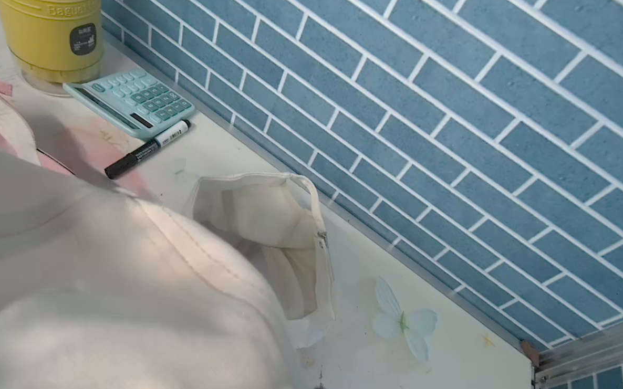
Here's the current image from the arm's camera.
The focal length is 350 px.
Prompt: Give me the range from the camera to the surface at (457, 195). In cm, please. Roughly is fine. Spell it out.
Response: fifty-one centimetres

Prompt: Which sits further from the lens, the surface at (154, 72) or the surface at (125, 132)?
Response: the surface at (154, 72)

Prompt: What is the distance between the camera and the surface at (295, 37)? In cm, please. Roughly is fine. Spell it out.
Response: forty-nine centimetres

Prompt: depth of the surface at (421, 223)
In cm, please. Roughly is fine. Spell it out.
Response: fifty-seven centimetres

Prompt: The surface at (594, 202) is how far from the camera? In cm, please. Roughly is fine. Spell it out.
Response: forty-four centimetres

Prompt: how far between the surface at (344, 241) and the surface at (421, 223)
In cm, please. Roughly is fine. Spell it out.
Response: twelve centimetres

Prompt: Looking at this photo, what's the depth of the surface at (344, 241)? In cm, please. Roughly is fine. Spell it out.
Response: fifty-six centimetres

Prompt: how far away is the surface at (295, 37) from the surface at (457, 195)
In cm, please. Roughly is fine. Spell it out.
Response: thirty-one centimetres

